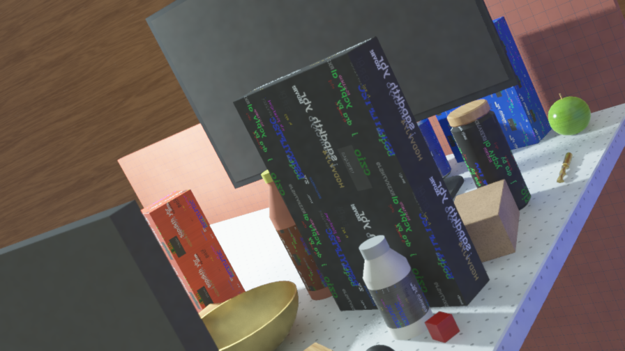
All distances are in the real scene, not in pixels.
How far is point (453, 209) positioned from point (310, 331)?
25.5 centimetres

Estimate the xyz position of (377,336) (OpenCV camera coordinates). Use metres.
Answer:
(0.072, 0.181, 0.817)

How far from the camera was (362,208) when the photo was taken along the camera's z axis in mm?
818

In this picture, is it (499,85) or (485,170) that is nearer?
(485,170)

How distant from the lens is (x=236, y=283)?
112.7 cm

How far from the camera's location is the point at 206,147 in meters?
1.846

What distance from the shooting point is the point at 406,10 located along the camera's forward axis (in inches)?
41.57

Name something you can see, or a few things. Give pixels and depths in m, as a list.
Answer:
- block [442, 326]: 0.730 m
- box [360, 176]: 0.796 m

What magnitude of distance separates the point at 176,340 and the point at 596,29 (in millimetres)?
1045

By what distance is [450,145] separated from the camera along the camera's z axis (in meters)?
1.314

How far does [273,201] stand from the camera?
98.6 cm

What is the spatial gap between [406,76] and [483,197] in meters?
0.260

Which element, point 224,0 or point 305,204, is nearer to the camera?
point 305,204

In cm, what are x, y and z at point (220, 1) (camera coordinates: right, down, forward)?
(-15.0, -28.3, 118.4)

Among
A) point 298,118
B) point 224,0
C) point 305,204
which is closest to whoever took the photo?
point 298,118

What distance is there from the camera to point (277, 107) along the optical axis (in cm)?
83.1

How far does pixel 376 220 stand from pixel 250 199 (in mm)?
1055

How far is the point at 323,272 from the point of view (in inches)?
36.20
